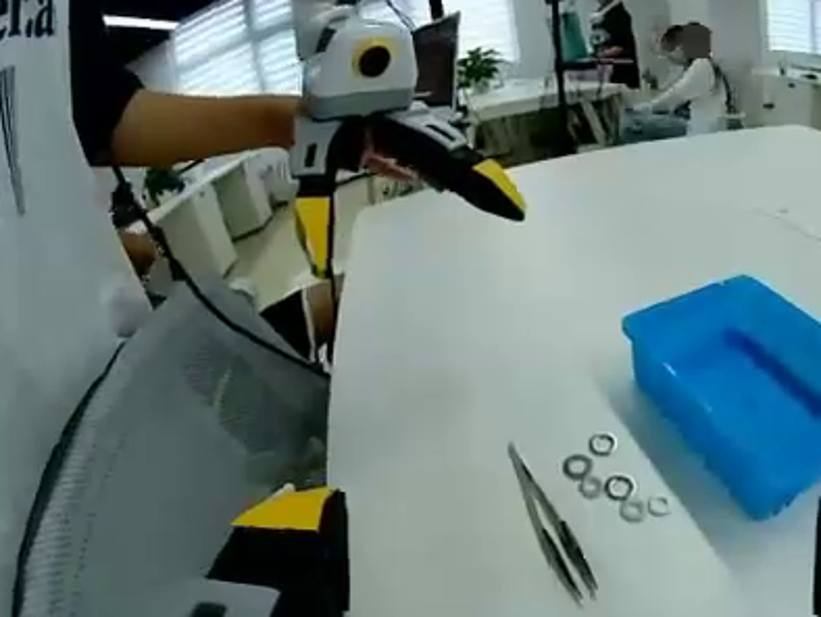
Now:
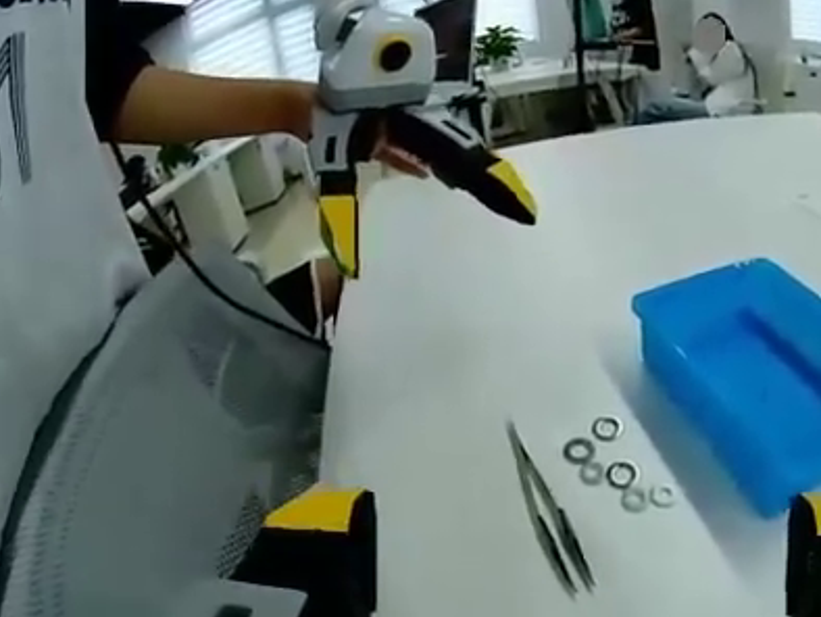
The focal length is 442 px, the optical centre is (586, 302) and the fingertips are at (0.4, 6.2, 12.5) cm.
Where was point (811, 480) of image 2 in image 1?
[799, 484]
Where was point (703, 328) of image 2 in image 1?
[691, 346]
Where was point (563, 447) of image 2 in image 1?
[562, 463]
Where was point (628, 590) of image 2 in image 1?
[626, 597]
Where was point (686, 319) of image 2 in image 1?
[675, 338]
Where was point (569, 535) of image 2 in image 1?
[572, 545]
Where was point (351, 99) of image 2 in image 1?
[333, 106]
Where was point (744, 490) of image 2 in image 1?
[737, 497]
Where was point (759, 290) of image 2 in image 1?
[743, 307]
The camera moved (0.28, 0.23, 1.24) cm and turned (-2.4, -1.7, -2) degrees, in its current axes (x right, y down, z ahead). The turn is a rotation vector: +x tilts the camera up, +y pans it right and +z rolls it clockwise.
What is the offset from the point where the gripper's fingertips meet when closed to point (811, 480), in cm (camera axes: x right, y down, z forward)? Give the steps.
In image 1: (799, 484)
Lens distortion: too large to triangulate
Estimated depth: about 17.2 cm
Right of the camera: about 10.3 cm
Down from the camera: about 8.2 cm
From the fingertips = (right, down, depth) - fingertips = (10.3, 8.2, 17.2) - (0.4, 6.2, 12.5) = (9.9, 2.0, 4.7) cm
Would closing now pinch that exact spot? no
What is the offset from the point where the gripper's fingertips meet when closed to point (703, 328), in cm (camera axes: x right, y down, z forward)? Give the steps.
In image 1: (691, 346)
Lens distortion: small
Without the rotation = (691, 346) rotated by (2.4, 1.7, 2) degrees = (703, 332)
Shift in y = 332 - 328 = 4 px, too small to triangulate
Estimated depth: about 33.0 cm
Right of the camera: about 8.9 cm
Down from the camera: about 2.0 cm
From the fingertips = (right, down, depth) - fingertips = (8.9, 2.0, 33.0) - (0.4, 6.2, 12.5) = (8.5, -4.2, 20.5) cm
Would closing now pinch that exact spot? no
